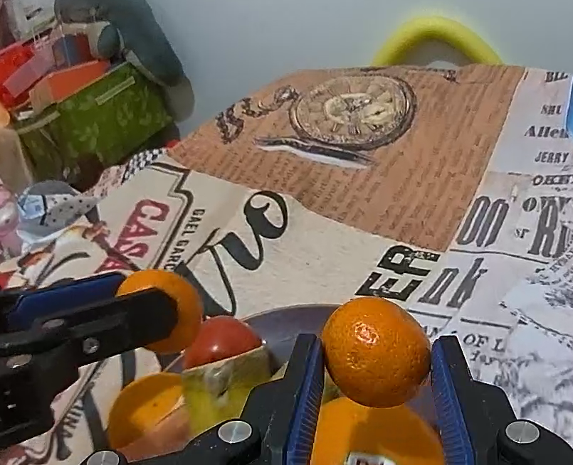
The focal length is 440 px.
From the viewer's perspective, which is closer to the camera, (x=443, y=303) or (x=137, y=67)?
(x=443, y=303)

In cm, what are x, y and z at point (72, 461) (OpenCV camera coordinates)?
(-14.7, 14.4, 23.6)

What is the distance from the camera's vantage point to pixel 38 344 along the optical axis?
104mm

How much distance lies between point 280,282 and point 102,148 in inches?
49.09

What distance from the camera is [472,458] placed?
6.7 cm

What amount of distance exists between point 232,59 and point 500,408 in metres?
1.473

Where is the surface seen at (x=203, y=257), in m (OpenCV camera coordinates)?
(-0.066, 0.019, 0.346)

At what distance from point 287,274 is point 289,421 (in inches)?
9.95

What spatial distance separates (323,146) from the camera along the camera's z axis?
1.371 feet

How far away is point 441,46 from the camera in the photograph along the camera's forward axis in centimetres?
104.7

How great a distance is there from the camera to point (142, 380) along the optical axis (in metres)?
0.218

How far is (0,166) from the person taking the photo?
1.460 meters

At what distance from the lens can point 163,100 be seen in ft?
5.264

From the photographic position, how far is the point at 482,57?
1010 millimetres

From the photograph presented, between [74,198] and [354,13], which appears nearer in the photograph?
[74,198]

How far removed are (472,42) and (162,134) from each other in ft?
3.806

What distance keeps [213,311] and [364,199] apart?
15.9 cm

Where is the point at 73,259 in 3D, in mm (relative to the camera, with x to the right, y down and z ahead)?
(-204, 24, 384)

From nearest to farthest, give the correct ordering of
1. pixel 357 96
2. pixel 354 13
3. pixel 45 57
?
pixel 357 96 → pixel 354 13 → pixel 45 57

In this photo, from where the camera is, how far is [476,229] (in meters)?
0.318

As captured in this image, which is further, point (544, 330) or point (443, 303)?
point (443, 303)

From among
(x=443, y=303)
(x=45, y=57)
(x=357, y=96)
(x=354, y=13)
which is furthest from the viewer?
(x=45, y=57)

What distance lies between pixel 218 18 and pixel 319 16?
35.5 centimetres
